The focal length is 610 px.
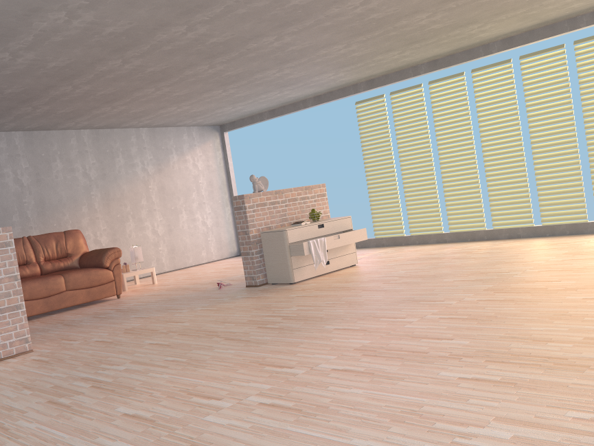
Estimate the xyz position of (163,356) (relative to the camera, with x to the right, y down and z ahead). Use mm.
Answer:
(-919, 914, 4166)

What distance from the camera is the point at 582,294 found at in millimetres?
4129

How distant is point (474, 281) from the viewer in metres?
5.21

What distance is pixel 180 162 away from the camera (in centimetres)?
1068

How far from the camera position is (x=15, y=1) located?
12.9ft

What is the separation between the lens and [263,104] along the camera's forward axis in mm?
9710

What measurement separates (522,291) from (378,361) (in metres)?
1.76

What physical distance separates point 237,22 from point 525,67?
3986 mm

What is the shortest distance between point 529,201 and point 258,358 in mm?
5081

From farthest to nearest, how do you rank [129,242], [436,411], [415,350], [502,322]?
[129,242] > [502,322] > [415,350] > [436,411]

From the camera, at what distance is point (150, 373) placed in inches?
148

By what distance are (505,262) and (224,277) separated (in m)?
3.86

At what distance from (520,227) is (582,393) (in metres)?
5.58

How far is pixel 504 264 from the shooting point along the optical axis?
584 centimetres

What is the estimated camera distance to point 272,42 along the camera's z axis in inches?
235

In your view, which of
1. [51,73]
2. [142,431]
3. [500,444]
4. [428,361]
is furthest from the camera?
[51,73]

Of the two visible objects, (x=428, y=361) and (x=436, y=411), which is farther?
(x=428, y=361)

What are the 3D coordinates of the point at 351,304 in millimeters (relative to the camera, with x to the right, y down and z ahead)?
(452, 668, 5022)

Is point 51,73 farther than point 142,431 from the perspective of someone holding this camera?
Yes

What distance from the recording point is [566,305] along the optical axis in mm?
3893

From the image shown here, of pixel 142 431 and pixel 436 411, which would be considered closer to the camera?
pixel 436 411

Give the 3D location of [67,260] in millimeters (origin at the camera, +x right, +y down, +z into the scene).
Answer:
(-2998, 485, 7930)

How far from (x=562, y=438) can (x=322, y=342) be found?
1961 millimetres
